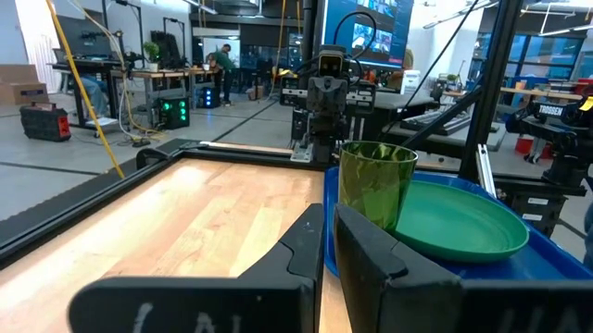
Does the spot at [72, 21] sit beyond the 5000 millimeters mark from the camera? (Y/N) N
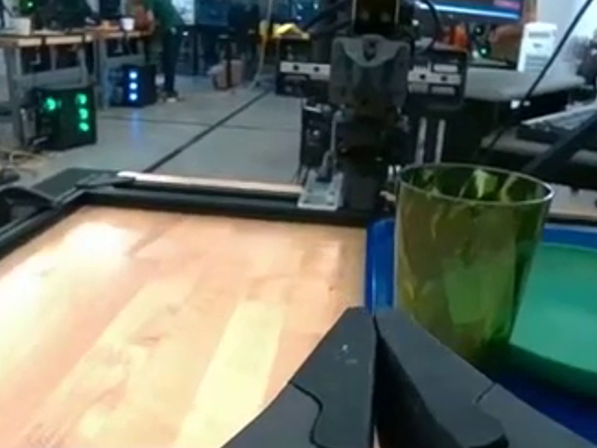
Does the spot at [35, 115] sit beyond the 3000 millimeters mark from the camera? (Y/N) Y
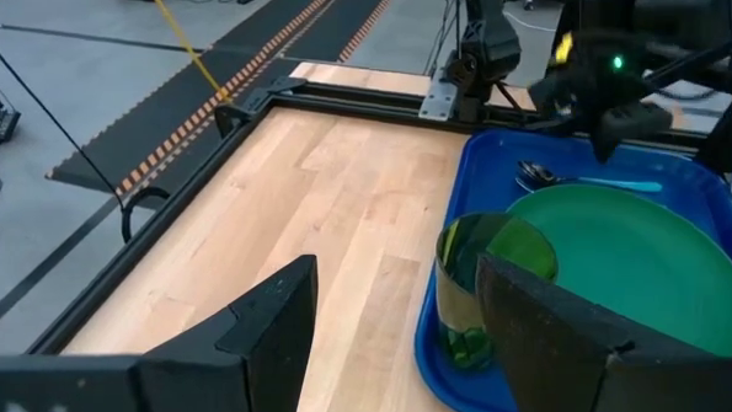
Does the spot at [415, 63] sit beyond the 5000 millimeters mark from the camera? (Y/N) N
